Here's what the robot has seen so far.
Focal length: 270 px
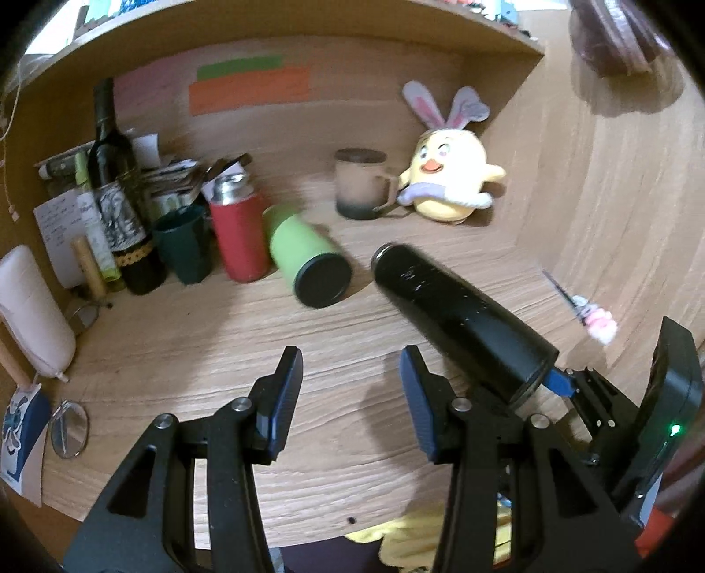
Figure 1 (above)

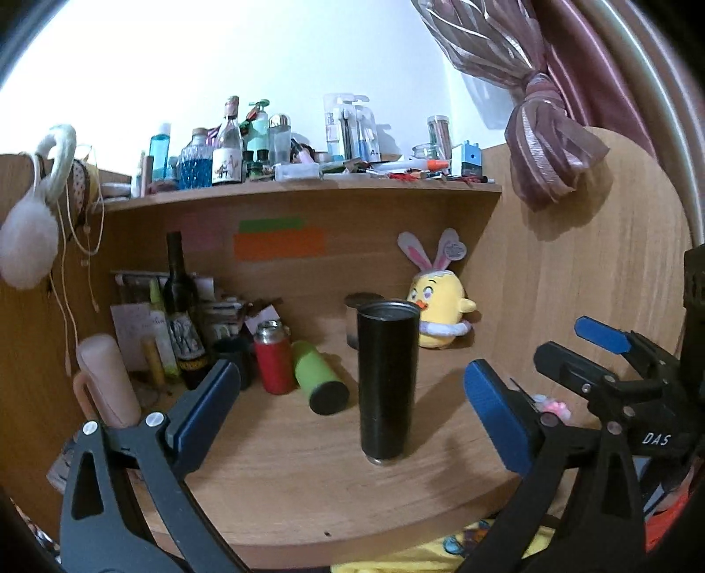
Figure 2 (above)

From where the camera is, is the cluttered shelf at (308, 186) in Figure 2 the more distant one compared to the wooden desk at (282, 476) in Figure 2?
yes

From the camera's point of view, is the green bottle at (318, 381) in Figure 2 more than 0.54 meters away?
no

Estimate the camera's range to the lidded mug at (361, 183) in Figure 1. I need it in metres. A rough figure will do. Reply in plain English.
The lidded mug at (361, 183) in Figure 1 sits 0.43 meters from the camera.

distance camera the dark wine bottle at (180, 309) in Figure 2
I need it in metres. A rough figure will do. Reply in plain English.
From the lens, the dark wine bottle at (180, 309) in Figure 2 is about 0.40 meters away.

